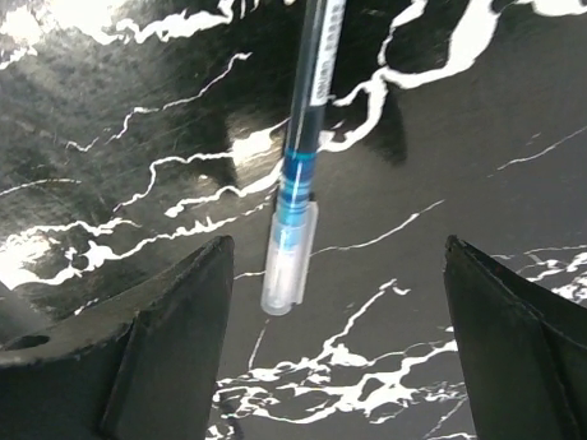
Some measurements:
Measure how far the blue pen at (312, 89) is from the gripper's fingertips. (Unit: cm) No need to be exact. 5 centimeters.
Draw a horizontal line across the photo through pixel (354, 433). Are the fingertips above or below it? Above.
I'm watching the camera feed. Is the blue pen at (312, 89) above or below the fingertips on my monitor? Above.
